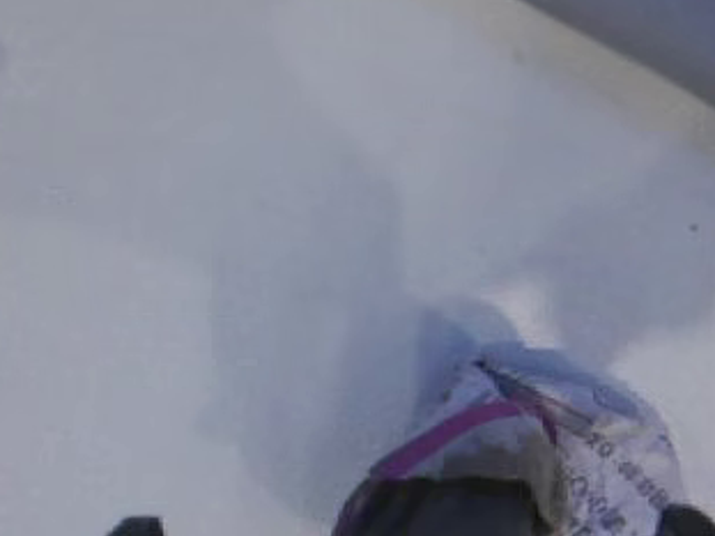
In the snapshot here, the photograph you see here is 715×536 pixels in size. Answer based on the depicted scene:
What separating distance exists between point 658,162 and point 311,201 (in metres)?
0.045

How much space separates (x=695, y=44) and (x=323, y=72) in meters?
0.045

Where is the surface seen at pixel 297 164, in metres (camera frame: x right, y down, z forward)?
(-0.008, -0.013, 0.147)

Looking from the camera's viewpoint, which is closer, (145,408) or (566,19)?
(566,19)

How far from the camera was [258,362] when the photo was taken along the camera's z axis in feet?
0.510

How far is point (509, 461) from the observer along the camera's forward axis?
0.432 ft

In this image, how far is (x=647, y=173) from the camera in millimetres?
145

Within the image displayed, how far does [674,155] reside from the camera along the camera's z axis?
0.474 feet

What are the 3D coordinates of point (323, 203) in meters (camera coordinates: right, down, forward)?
(-0.004, -0.008, 0.148)

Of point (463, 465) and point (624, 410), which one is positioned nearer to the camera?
point (463, 465)

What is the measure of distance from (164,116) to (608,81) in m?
0.056

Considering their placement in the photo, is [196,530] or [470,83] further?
[196,530]

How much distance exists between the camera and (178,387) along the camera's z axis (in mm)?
157

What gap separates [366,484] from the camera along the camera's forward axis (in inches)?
5.28

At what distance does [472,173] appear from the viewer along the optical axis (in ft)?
0.479

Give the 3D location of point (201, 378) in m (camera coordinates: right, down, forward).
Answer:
(-0.022, 0.015, 0.157)

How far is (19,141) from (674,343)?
0.090m

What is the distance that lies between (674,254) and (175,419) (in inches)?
2.84

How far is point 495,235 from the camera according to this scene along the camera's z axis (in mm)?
149

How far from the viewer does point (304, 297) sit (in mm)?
152
